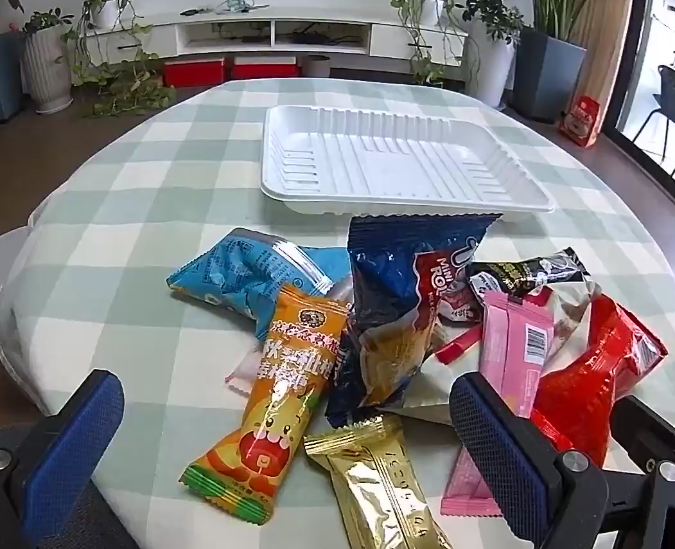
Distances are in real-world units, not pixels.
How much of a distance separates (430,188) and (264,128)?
180 millimetres

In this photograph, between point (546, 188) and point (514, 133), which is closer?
point (546, 188)

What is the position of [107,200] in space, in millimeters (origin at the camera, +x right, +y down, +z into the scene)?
(-217, -70, 327)

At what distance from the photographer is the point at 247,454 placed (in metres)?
0.164

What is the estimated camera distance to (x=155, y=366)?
0.695ft

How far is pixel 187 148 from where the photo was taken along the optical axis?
1.336 feet

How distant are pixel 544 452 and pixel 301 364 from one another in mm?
138

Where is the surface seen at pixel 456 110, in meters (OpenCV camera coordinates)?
(0.196, -0.255, 0.573)

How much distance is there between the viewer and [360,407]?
20.3 cm

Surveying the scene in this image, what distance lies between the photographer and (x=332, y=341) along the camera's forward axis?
0.667ft

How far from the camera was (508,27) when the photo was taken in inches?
67.13

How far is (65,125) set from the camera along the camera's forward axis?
1.548 m

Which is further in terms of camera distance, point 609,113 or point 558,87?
point 609,113

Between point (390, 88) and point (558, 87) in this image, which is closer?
point (390, 88)

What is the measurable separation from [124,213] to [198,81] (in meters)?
1.954

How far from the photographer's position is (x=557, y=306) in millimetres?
233

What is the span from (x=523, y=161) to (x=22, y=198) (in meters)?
1.548

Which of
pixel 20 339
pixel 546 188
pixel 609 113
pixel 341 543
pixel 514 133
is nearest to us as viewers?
pixel 341 543

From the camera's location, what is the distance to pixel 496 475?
0.256ft

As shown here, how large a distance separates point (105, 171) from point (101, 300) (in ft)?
0.649

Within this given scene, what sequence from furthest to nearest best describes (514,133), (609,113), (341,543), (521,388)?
(609,113) → (514,133) → (521,388) → (341,543)

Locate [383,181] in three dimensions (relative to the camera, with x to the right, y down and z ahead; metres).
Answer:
(0.047, -0.092, 0.386)

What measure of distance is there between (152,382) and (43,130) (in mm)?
2061
